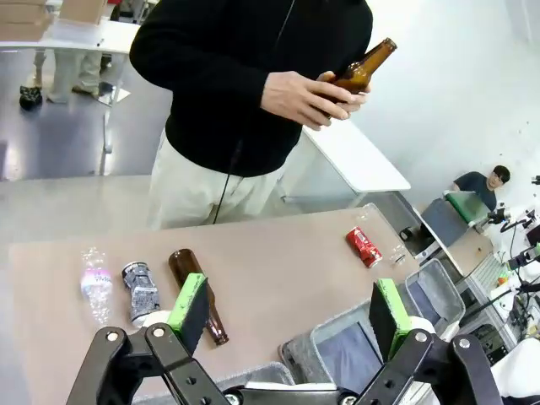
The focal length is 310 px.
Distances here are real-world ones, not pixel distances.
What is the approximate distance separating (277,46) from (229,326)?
53.9cm

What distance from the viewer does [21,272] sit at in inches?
16.18

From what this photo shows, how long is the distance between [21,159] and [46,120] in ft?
1.556

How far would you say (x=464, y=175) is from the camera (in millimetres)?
2806

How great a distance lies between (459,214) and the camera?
1790 millimetres

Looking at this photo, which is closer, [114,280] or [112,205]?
[114,280]

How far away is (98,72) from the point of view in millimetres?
2049

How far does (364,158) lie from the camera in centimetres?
150.2

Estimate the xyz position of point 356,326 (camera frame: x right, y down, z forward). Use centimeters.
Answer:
(21.1, 29.4, 69.2)

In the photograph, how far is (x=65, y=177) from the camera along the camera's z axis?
5.274 feet

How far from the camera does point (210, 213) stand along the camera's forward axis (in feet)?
2.673

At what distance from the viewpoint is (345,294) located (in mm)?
767

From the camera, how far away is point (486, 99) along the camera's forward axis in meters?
2.531

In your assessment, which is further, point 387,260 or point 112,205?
point 112,205

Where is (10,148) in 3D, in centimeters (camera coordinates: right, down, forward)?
(-173.4, -38.8, 148.6)

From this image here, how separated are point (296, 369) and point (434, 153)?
3300 mm

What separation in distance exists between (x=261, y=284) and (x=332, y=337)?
0.663 feet

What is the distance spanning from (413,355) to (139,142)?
2366 millimetres

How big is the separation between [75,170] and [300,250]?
164.1 cm

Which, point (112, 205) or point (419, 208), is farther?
point (419, 208)

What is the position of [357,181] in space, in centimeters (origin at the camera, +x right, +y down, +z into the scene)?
(37.3, -10.8, 127.2)

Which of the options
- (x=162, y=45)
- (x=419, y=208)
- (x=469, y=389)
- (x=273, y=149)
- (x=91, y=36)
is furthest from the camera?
(x=419, y=208)

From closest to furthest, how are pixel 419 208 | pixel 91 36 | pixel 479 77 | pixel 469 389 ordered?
pixel 469 389, pixel 91 36, pixel 479 77, pixel 419 208
